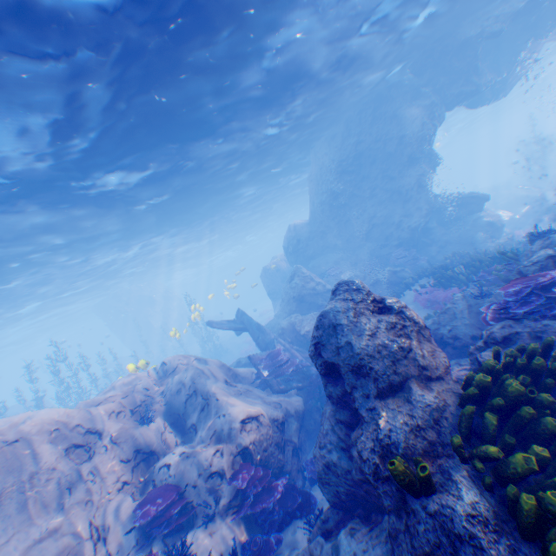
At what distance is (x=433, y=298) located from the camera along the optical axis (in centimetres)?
1202

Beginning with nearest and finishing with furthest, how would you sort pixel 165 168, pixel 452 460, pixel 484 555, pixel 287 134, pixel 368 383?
pixel 484 555 → pixel 452 460 → pixel 368 383 → pixel 165 168 → pixel 287 134

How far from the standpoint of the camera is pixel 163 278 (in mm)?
50906

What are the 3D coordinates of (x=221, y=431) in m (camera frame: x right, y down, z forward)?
(-1.59, 4.29, 7.78)

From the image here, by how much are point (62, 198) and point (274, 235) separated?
2186 inches

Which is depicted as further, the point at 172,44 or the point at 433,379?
the point at 172,44

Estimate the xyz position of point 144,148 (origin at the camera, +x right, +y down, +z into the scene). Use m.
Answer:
(-5.74, -5.59, 11.97)

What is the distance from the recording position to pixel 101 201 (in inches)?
572

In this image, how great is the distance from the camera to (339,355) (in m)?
4.72

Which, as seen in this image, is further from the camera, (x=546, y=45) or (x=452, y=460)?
(x=546, y=45)

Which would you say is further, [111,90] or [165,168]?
[165,168]

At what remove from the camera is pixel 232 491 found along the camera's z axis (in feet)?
21.0

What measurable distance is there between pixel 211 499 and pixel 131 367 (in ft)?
29.4

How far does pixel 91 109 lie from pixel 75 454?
1004 centimetres

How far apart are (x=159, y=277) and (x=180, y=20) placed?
44428 millimetres

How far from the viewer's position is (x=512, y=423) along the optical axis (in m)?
3.52

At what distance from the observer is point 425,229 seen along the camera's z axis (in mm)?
18922

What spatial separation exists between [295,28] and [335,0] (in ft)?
4.82

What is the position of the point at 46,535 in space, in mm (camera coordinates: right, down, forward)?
(-4698, 5226, 5641)

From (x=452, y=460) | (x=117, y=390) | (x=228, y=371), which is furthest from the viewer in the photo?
(x=228, y=371)

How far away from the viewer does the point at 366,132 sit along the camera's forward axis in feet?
60.8

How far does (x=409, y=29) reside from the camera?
1259 centimetres

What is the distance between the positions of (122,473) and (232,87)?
13.2m
